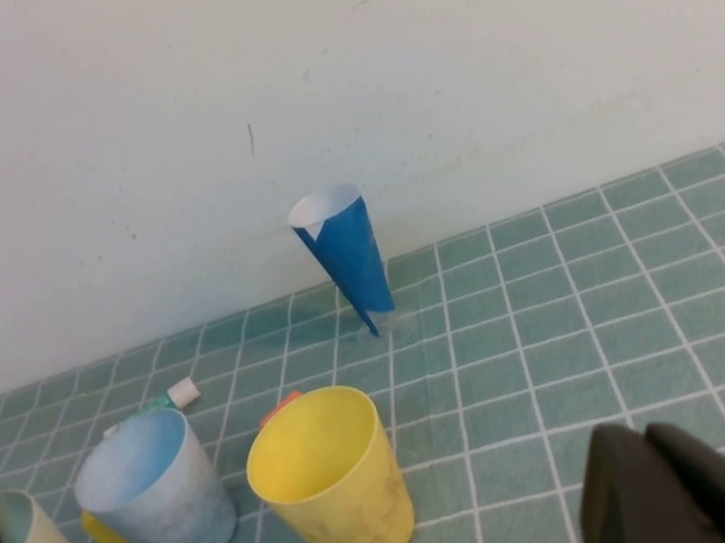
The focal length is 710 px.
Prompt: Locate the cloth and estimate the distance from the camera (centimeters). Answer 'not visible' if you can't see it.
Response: not visible

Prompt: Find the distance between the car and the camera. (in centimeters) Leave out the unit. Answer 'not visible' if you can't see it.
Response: not visible

Prompt: Where along the depth axis is the yellow cup, counting from the camera? (in centimeters) Leave out the unit. Answer 'not visible' if you can't see it.
Response: 42.3

